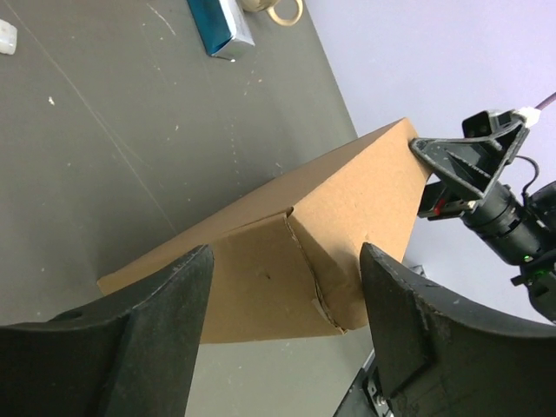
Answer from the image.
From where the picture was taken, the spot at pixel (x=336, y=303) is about 5.9 inches away.
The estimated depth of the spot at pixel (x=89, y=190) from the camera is 10.3 inches.
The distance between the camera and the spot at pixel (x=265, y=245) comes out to 6.0 inches.
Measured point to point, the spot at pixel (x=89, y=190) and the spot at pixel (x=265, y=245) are 7.1 inches apart.
